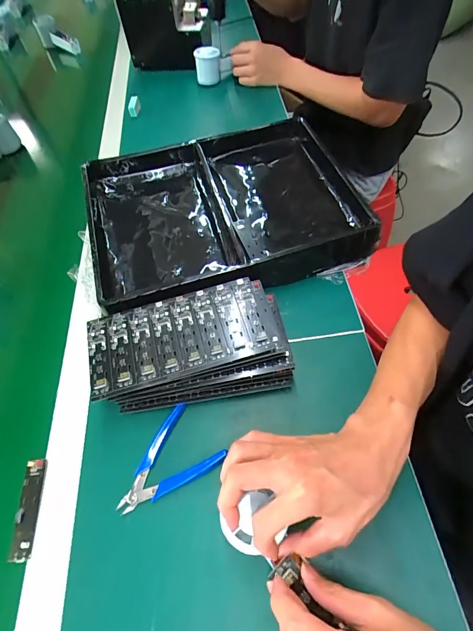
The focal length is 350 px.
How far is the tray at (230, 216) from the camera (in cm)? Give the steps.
Edges: (94, 281), (378, 221)
Physical size ≈ 43.3 cm
Apparent size = √((378 - 94)² + (281 - 221)²) = 290 px
Depth = focal length · physical size / apparent size = 350 · 43.3 / 290 = 52.3 cm
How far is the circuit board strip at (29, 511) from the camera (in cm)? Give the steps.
Edges: (37, 459), (18, 563)
Physical size ≈ 11.1 cm
Apparent size = √((37 - 18)² + (563 - 459)²) = 106 px
Depth = focal length · physical size / apparent size = 350 · 11.1 / 106 = 36.7 cm
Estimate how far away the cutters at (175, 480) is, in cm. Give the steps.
Edges: (184, 405), (123, 514)
Physical size ≈ 13.4 cm
Apparent size = √((184 - 123)² + (514 - 405)²) = 125 px
Depth = focal length · physical size / apparent size = 350 · 13.4 / 125 = 37.5 cm
